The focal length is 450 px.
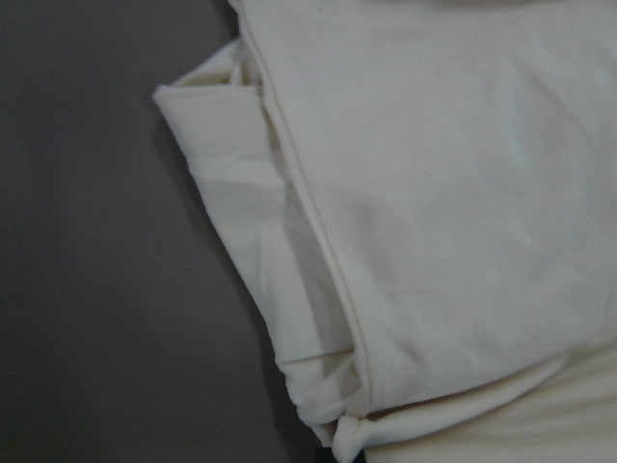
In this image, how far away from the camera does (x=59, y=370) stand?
16.8 cm

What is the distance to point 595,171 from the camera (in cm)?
18.5

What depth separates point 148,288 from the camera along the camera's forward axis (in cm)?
17.2

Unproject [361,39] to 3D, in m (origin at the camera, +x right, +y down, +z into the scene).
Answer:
(0.021, -0.078, 0.180)

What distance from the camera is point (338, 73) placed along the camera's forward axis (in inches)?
6.87

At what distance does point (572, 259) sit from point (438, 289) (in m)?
0.063

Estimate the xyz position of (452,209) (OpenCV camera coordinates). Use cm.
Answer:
(5.5, -0.9, 17.0)

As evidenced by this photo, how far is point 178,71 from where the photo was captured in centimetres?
17.7

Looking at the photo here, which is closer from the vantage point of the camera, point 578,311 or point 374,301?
point 374,301

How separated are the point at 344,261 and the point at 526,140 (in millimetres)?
93

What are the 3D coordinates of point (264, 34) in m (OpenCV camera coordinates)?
(-0.017, -0.076, 0.172)

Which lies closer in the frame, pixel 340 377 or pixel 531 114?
pixel 340 377

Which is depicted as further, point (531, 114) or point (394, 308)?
point (531, 114)

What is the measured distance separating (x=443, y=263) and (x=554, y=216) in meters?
0.054

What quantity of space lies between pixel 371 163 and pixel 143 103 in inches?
3.63

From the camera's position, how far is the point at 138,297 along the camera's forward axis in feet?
0.564

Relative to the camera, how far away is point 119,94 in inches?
6.90

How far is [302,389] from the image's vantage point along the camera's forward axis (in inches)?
6.28

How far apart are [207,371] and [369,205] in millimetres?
88

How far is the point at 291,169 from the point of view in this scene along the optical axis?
16.2 centimetres

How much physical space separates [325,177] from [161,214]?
66 mm
